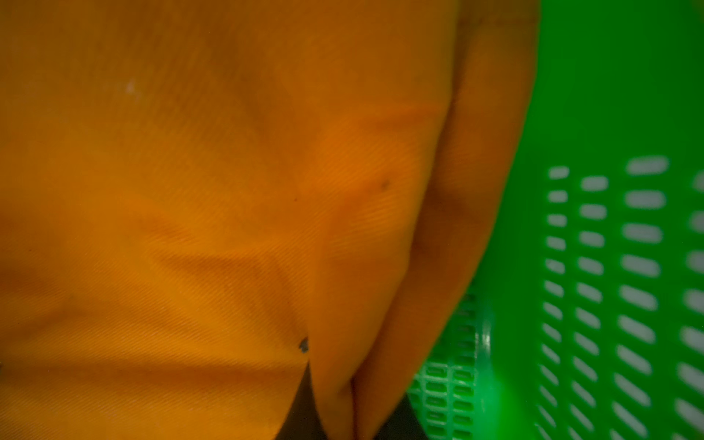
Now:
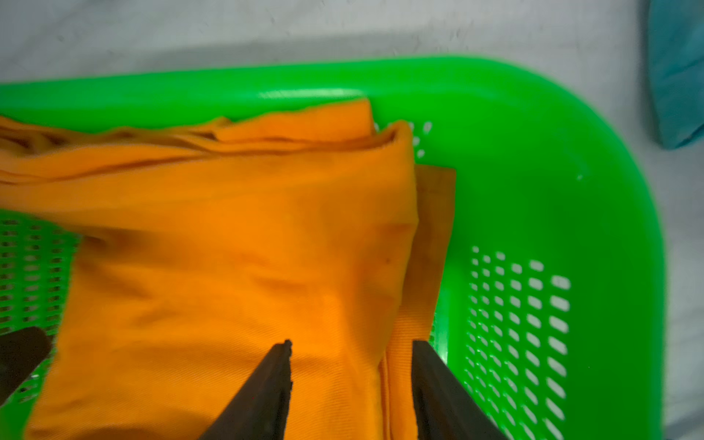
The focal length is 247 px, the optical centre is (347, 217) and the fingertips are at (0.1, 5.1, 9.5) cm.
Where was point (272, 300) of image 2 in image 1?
[199, 290]
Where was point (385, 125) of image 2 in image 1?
out of view
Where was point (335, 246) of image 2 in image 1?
[286, 176]
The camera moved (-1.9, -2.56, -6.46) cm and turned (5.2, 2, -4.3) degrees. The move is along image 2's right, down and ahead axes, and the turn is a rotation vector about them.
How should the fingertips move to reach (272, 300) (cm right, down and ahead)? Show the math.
Match in image 1: (199, 290)
Lens distortion: small
Corrected for the turn = (199, 290) rotated by (-5.2, -2, 4.3) degrees = (176, 305)
Disparity in x = 176 - 272 = -96 px
Pixels from centre = 176 - 347 = -171 px
Depth = (focal length · move right - pixels from centre · move ahead) / disparity = (247 · (-1.9) - (-171) · (-6.46)) / (-96) = (-469.3 - 1104.66) / (-96) = -1573.96 / (-96) = 16.4 cm
Right of the camera ≈ -5.0 cm
Down from the camera ≈ 5.2 cm
Offset = (right, down, depth) - fingertips = (-5.0, 5.2, 16.4) - (0.1, 5.1, 9.5) = (-5.1, 0.1, 6.9) cm
Would closing now pinch that exact spot? no
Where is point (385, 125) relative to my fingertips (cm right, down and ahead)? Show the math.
Match in image 1: out of view, so can't triangulate
Depth ≈ 12.3 cm
Right of the camera ≈ 1.9 cm
Down from the camera ≈ -4.3 cm
Offset = (right, down, depth) - fingertips = (1.9, -4.3, 12.3) - (0.1, 5.1, 9.5) = (1.8, -9.4, 2.8) cm
Would closing now pinch that exact spot? no
